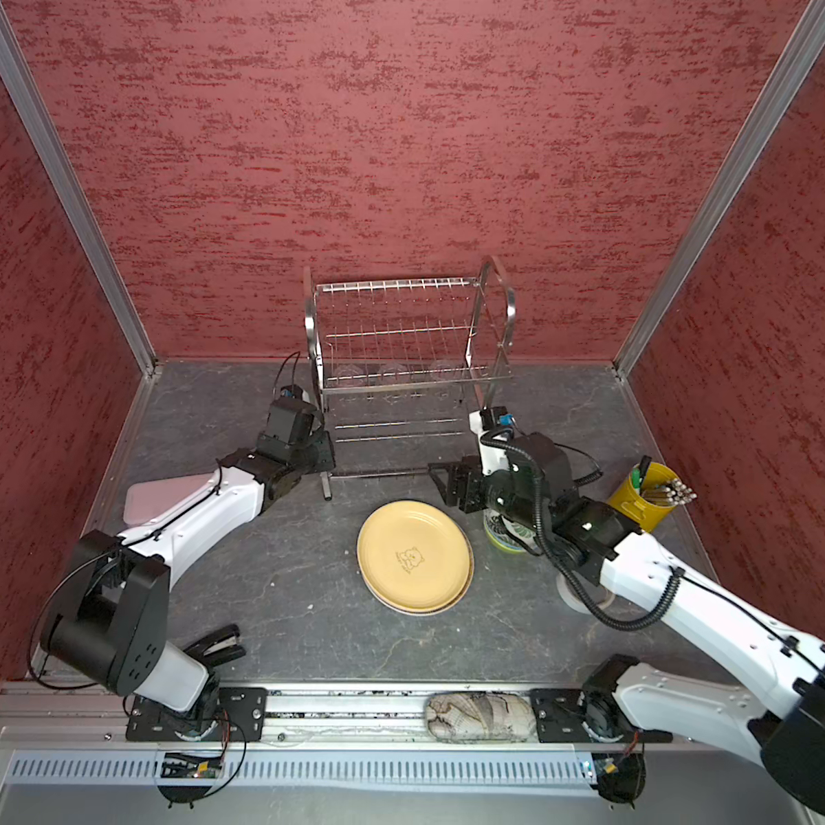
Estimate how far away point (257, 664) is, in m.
0.804
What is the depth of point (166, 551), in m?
0.473
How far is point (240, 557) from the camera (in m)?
0.917
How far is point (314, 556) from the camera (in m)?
0.920
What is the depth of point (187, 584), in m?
0.888
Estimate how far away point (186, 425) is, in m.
1.111
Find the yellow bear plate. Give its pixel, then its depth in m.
(413, 557), 0.886 m
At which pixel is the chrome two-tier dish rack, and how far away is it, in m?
(399, 393), 1.044 m
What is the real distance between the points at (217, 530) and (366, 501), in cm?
47.3
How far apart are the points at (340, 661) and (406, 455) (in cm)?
42.4
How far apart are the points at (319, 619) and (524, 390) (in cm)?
69.7
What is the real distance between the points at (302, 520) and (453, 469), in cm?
39.4
